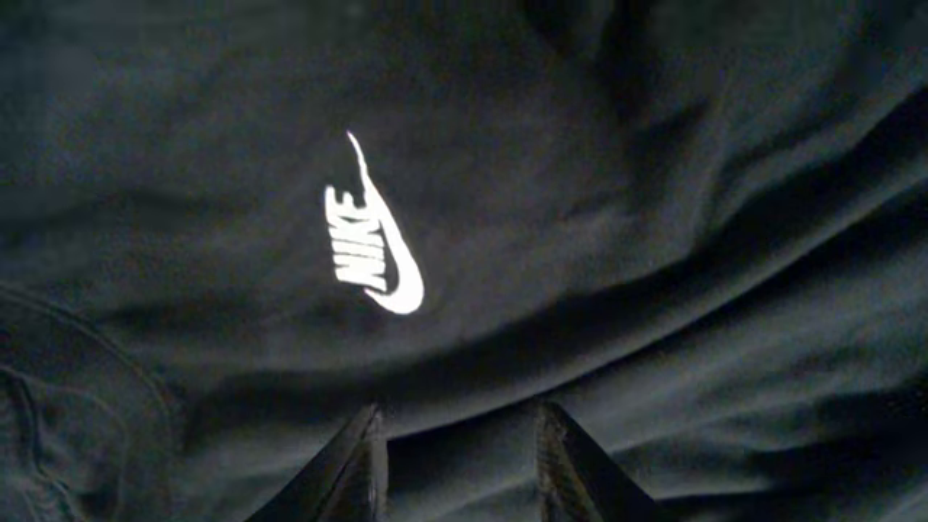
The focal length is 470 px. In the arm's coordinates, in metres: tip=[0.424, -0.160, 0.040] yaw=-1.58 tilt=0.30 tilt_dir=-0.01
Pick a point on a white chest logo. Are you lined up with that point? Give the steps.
White chest logo: at (374, 247)
Going straight down, the gripper lands at: (463, 346)
Gap right in the picture ≈ -0.026 m
Gap up in the picture ≈ 0.031 m
Picture right, in the arm's axes = (cos(yaw), sin(yaw)) = (cos(-1.58), sin(-1.58)) = (-0.009, -1.000)
Picture up, in the arm's axes = (-sin(yaw), cos(yaw)) = (1.000, -0.009)
Move = gap right · picture right + gap up · picture up = -0.026 · (-0.009, -1.000) + 0.031 · (1.000, -0.009) = (0.031, 0.026) m
New position = tip + move = (0.424, -0.160) + (0.031, 0.026) = (0.455, -0.134) m
Distance to move = √(0.031² + 0.026²) = 0.040 m
Lined up (within 0.02 m)? 0.040 ≥ 0.02, so no
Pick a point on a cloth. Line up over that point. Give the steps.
Cloth: at (653, 174)
Going straight down, the gripper lands at: (463, 346)
Gap right in the picture ≈ 0.055 m
Gap up in the picture ≈ 0.053 m
Picture right, in the arm's axes = (cos(yaw), sin(yaw)) = (cos(-1.58), sin(-1.58)) = (-0.009, -1.000)
Picture up, in the arm's axes = (-sin(yaw), cos(yaw)) = (1.000, -0.009)
Move = gap right · picture right + gap up · picture up = 0.055 · (-0.009, -1.000) + 0.053 · (1.000, -0.009) = (0.053, -0.055) m
New position = tip + move = (0.424, -0.160) + (0.053, -0.055) = (0.477, -0.215) m
Distance to move = √(0.053² + (-0.055)²) = 0.076 m
Lined up before moving (within 0.02 m)? 0.076 ≥ 0.02, so no
